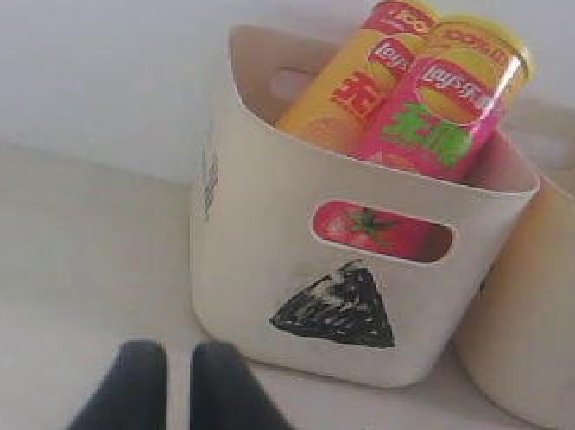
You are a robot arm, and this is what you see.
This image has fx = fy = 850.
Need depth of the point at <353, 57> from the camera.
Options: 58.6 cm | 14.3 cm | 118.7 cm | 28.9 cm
58.6 cm

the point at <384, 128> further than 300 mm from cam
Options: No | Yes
Yes

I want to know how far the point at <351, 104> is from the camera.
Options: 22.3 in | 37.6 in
22.3 in

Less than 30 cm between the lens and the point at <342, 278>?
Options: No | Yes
No

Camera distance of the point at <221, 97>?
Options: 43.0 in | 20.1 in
20.1 in

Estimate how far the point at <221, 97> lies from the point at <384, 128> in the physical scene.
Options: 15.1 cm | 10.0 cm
10.0 cm

